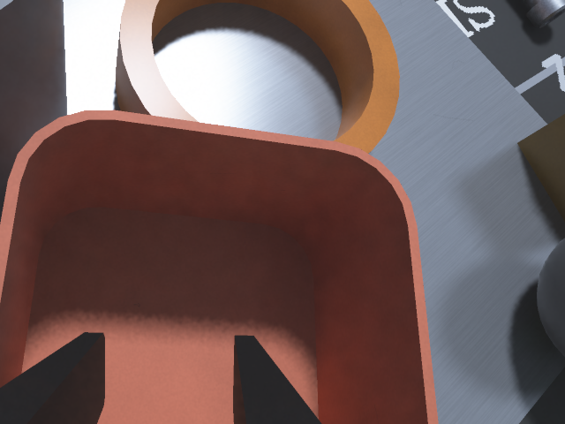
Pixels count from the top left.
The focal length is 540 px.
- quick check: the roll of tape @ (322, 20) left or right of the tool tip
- The roll of tape @ (322, 20) lies to the gripper's right.
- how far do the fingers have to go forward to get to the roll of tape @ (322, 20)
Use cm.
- Moving straight along its axis, the tool tip reaches the level of the roll of tape @ (322, 20) after 9.3 centimetres.
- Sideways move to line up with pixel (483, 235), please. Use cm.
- Lining my fingers up with pixel (483, 235) takes a sideways move of 10.9 centimetres to the right.
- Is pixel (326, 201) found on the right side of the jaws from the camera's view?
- Yes
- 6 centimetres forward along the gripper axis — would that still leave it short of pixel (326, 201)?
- No
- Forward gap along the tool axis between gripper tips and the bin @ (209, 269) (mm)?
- The fingertips would draw level with the bin @ (209, 269) after a forward move of 48 millimetres.
